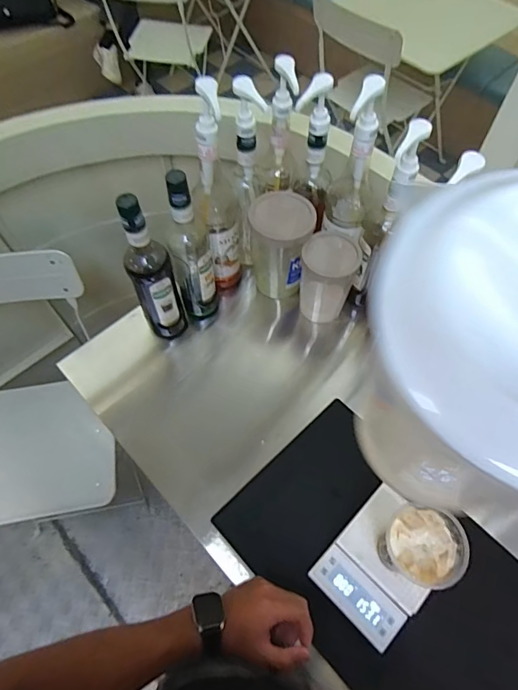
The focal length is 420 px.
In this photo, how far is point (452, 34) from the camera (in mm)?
1963

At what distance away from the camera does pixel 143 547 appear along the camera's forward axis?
138.0 cm

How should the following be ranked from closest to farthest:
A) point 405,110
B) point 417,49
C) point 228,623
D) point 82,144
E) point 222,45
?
point 228,623 < point 82,144 < point 405,110 < point 417,49 < point 222,45

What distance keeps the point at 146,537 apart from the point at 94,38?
2.316 meters

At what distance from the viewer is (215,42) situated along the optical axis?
226.8cm

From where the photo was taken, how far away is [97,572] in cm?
135.6

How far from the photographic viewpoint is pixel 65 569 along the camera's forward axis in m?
1.380

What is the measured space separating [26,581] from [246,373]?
1.011 m

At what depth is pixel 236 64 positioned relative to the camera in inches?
92.67

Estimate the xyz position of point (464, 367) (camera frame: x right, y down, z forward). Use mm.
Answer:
(86, 10, 177)

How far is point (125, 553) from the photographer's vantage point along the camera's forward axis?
1.371 meters

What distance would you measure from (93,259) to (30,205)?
0.283 m

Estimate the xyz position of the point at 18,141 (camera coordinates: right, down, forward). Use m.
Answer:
(-0.446, -0.378, 0.788)

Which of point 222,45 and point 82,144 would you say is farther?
point 222,45

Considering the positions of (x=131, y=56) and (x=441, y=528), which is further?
(x=131, y=56)

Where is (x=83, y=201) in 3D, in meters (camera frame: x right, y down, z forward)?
(-0.415, -0.340, 1.002)

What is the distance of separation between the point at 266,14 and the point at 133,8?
767mm

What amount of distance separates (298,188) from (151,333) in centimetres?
40.7

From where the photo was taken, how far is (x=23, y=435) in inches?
43.07

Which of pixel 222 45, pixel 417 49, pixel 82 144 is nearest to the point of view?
pixel 82 144

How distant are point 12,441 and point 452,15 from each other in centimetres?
242.5

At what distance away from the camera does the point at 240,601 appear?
52.8cm

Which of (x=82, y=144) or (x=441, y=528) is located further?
(x=82, y=144)
